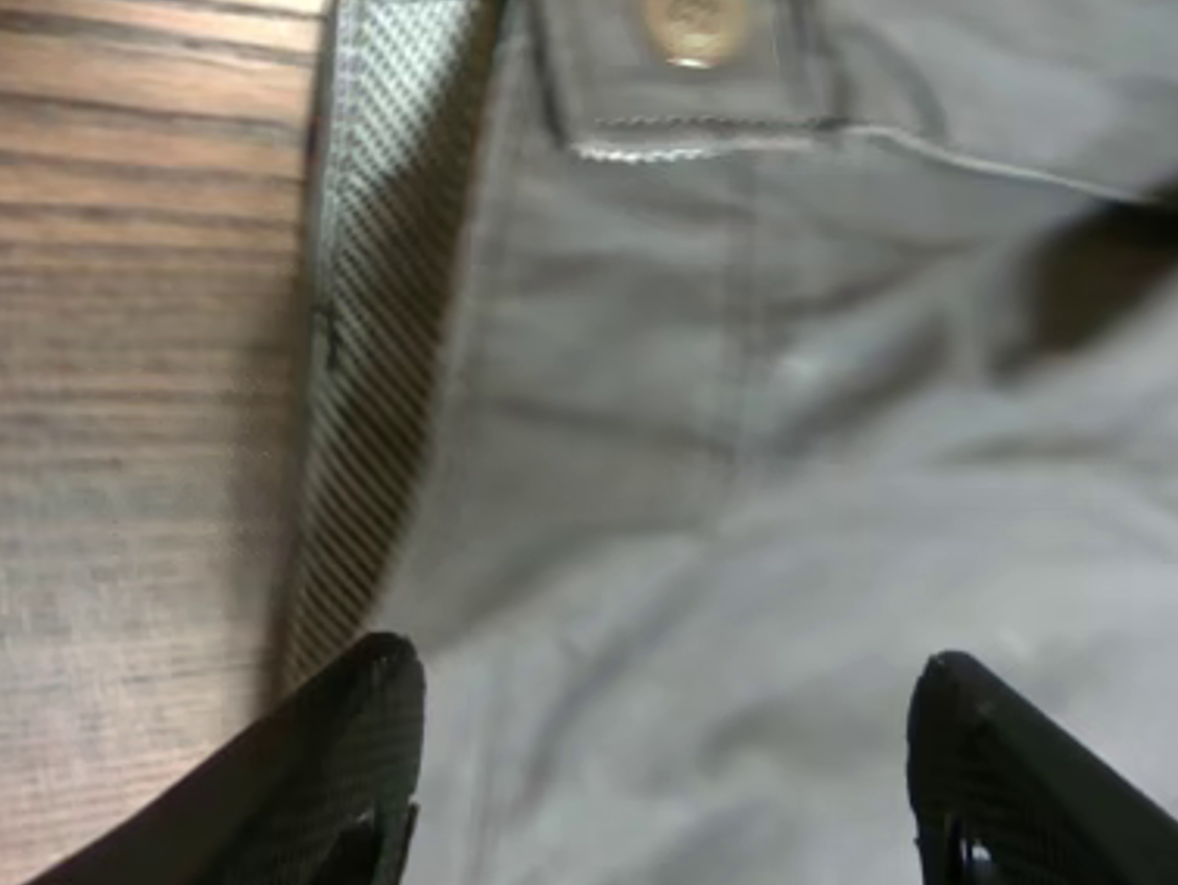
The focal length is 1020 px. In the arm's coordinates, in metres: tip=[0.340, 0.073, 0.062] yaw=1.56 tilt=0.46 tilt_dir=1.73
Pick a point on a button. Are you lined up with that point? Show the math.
Button: pixel (684, 10)
Where the gripper would land: (467, 401)
Error right in the image ≈ 0.037 m
Error up in the image ≈ 0.055 m
Image right, in the arm's axes = (cos(yaw), sin(yaw)) = (cos(1.56), sin(1.56)) = (0.011, 1.000)
Image up, in the arm's axes = (-sin(yaw), cos(yaw)) = (-1.000, 0.011)
Move = error right × image right + error up × image up = 0.037 × (0.011, 1.000) + 0.055 × (-1.000, 0.011) = (-0.055, 0.038) m
New position = tip + move = (0.340, 0.073) + (-0.055, 0.038) = (0.285, 0.111) m
Length of the move = √((-0.055)² + 0.038²) = 0.067 m
Lined up (within 0.02 m)? 0.067 ≥ 0.02, so no
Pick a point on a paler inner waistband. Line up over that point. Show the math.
Paler inner waistband: pixel (400, 235)
Where the gripper would land: (467, 401)
Error right in the image ≈ -0.006 m
Error up in the image ≈ 0.026 m
Image right, in the arm's axes = (cos(yaw), sin(yaw)) = (cos(1.56), sin(1.56)) = (0.011, 1.000)
Image up, in the arm's axes = (-sin(yaw), cos(yaw)) = (-1.000, 0.011)
Move = error right × image right + error up × image up = -0.006 × (0.011, 1.000) + 0.026 × (-1.000, 0.011) = (-0.026, -0.006) m
New position = tip + move = (0.340, 0.073) + (-0.026, -0.006) = (0.314, 0.067) m
Length of the move = √((-0.026)² + (-0.006)²) = 0.027 m
Lined up to begin with (within 0.02 m)? 0.027 ≥ 0.02, so no
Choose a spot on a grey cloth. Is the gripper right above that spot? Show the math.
Grey cloth: pixel (983, 453)
Where the gripper would land: (467, 401)
Error right in the image ≈ 0.100 m
Error up in the image ≈ -0.029 m
Image right, in the arm's axes = (cos(yaw), sin(yaw)) = (cos(1.56), sin(1.56)) = (0.011, 1.000)
Image up, in the arm's axes = (-sin(yaw), cos(yaw)) = (-1.000, 0.011)
Move = error right × image right + error up × image up = 0.100 × (0.011, 1.000) + (-0.029) × (-1.000, 0.011) = (0.030, 0.100) m
New position = tip + move = (0.340, 0.073) + (0.030, 0.100) = (0.370, 0.173) m
Length of the move = √(0.030² + 0.100²) = 0.104 m
Lined up (within 0.02 m)? 0.104 ≥ 0.02, so no
